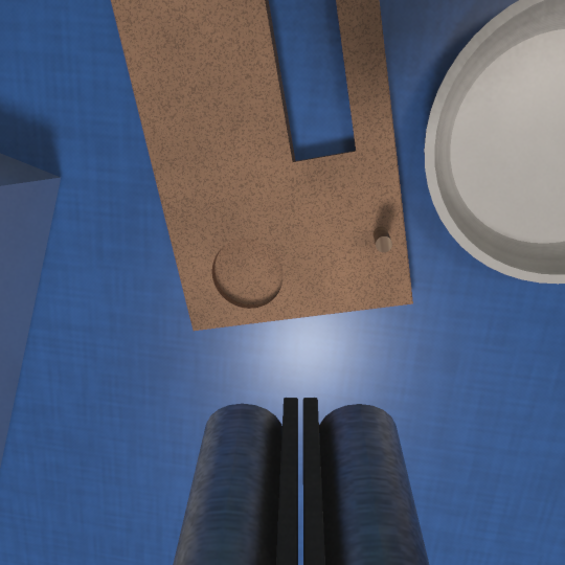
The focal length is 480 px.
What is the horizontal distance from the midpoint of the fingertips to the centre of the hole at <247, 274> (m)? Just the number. 0.04
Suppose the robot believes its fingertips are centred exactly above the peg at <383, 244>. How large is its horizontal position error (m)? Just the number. 0.02
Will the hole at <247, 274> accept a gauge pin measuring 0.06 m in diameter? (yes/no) No.
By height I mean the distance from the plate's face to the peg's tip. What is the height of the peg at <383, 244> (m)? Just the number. 0.02
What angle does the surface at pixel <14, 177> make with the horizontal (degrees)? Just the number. 90
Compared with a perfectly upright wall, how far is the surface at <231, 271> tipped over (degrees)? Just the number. 90
